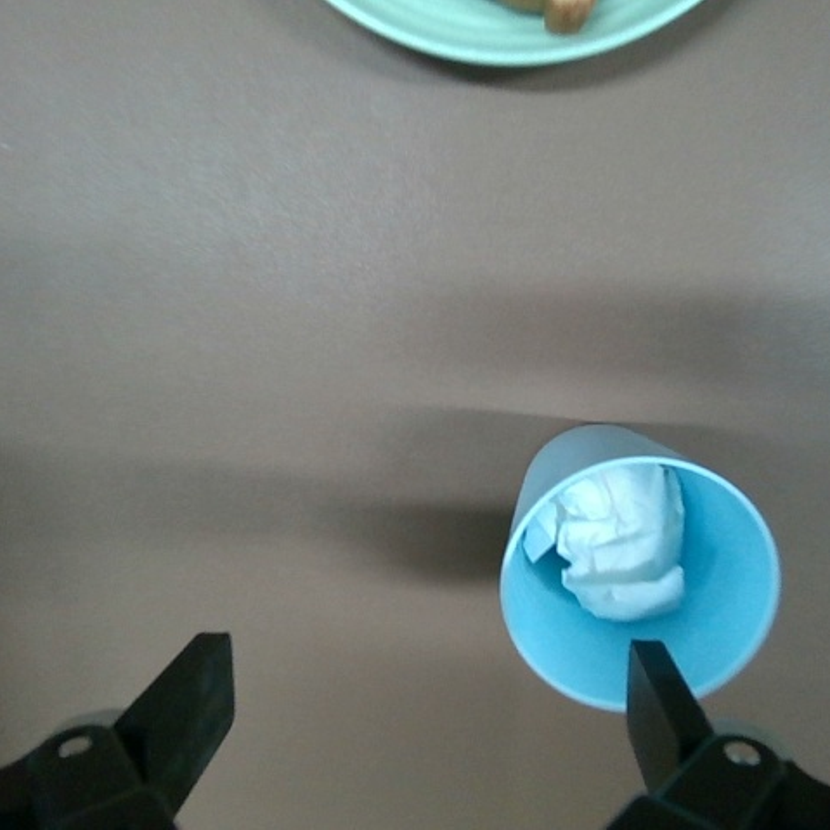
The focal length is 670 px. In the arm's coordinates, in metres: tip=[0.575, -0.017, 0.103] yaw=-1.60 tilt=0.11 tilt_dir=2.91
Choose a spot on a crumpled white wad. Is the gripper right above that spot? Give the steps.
Crumpled white wad: at (621, 541)
Spot straight below the gripper: (453, 526)
Gap right in the image ≈ 0.059 m
Gap up in the image ≈ 0.009 m, after correcting for the viewing angle (in raw pixels, the point is below the landing spot)
Image right, in the arm's axes = (cos(yaw), sin(yaw)) = (cos(-1.60), sin(-1.60)) = (-0.029, -1.000)
Image up, in the arm's axes = (-sin(yaw), cos(yaw)) = (1.000, -0.029)
Move = gap right × image right + gap up × image up = 0.059 × (-0.029, -1.000) + 0.009 × (1.000, -0.029) = (0.007, -0.059) m
Goal = tip + move = (0.575, -0.017) + (0.007, -0.059) = (0.582, -0.076) m
Length of the move = √(0.007² + (-0.059)²) = 0.059 m
Lined up (within 0.02 m)? 0.059 ≥ 0.02, so no
